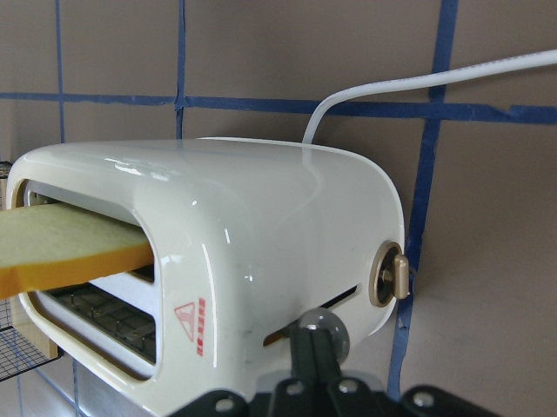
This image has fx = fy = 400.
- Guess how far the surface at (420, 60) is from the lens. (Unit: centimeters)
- 25.0 cm
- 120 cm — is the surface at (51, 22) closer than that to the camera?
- Yes
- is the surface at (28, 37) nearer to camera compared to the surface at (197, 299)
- No
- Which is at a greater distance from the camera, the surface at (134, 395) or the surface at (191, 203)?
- The surface at (134, 395)
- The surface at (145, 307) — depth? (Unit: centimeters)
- 18.9 cm
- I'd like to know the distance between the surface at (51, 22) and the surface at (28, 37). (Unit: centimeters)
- 7.7 cm
